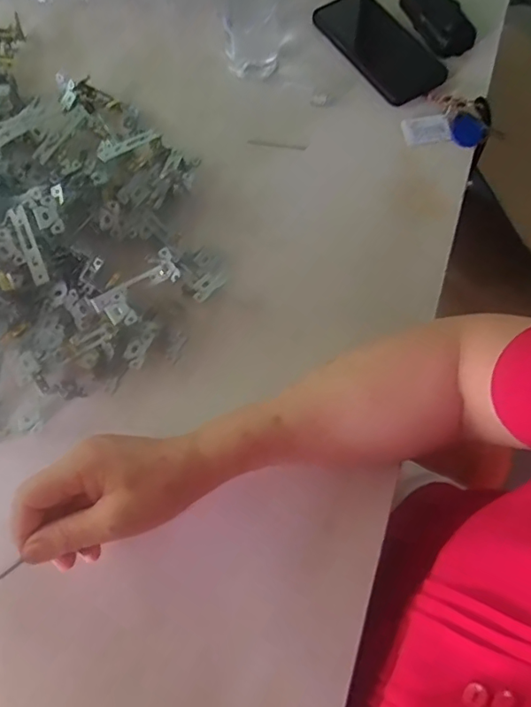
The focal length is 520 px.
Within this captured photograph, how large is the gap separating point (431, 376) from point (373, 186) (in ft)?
0.60

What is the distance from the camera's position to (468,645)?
0.864 feet

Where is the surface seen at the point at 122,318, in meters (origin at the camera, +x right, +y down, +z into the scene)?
(-0.120, -0.029, 0.438)

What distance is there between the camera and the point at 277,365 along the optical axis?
20.20 inches

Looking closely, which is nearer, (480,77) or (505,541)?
(505,541)

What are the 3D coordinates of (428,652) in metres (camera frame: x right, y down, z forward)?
(0.086, 0.158, 0.276)

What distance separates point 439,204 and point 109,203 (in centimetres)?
32.5

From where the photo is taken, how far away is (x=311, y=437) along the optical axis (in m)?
0.38

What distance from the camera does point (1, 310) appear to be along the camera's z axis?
44.7cm

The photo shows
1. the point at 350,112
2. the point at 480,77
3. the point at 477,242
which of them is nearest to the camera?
the point at 350,112

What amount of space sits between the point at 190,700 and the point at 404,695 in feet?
0.61

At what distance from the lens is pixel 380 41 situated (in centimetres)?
68.7

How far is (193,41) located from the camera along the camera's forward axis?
1.992 feet

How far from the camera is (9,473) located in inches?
17.03

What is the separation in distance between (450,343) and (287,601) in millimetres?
241

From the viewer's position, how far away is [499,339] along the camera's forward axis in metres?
0.39

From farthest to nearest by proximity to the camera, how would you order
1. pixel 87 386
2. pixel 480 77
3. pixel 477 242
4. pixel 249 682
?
pixel 477 242 > pixel 480 77 > pixel 87 386 > pixel 249 682

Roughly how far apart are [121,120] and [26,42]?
0.18 meters

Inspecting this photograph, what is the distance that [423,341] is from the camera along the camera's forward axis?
41.0cm

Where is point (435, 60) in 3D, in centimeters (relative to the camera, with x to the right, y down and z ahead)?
(20.2, -34.8, 61.9)

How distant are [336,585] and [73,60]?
64.5 cm

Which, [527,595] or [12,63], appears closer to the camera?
[527,595]
